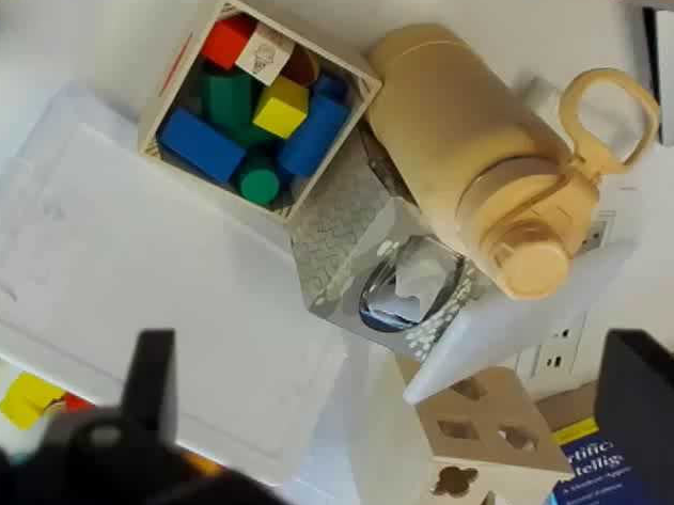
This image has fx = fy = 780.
From where the camera sits, does the wooden shape sorter at 488,459 lie nearer than the spot at 234,116? Answer yes or no.

No

In this image, is the spot at 300,437 over 100 cm away from the camera? Answer yes or no.

No

For the spot at 487,324 and the spot at 498,112, whose distance to the camera is larger? Answer in a sentence.

The spot at 487,324 is further.

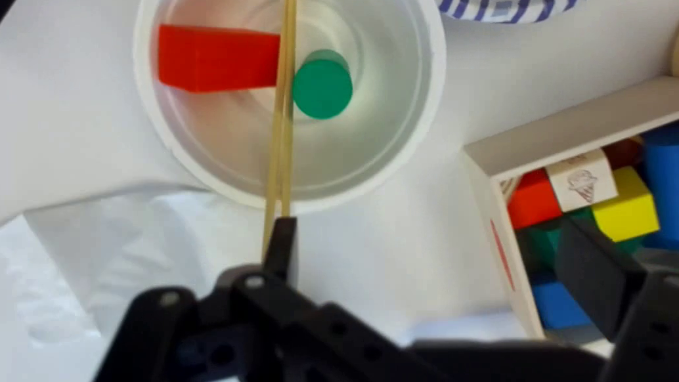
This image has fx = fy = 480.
From where the camera sits, does the spot at 518,37 lie nearer than the white bowl at 435,67? Answer yes or no.

No

In this image, is the green block at 322,88 over 58 cm away from the camera? Answer yes or no.

No

For the spot at 635,296 and the red block at 218,59, whose distance to the camera is larger? Answer in a sentence.

The red block at 218,59 is further.

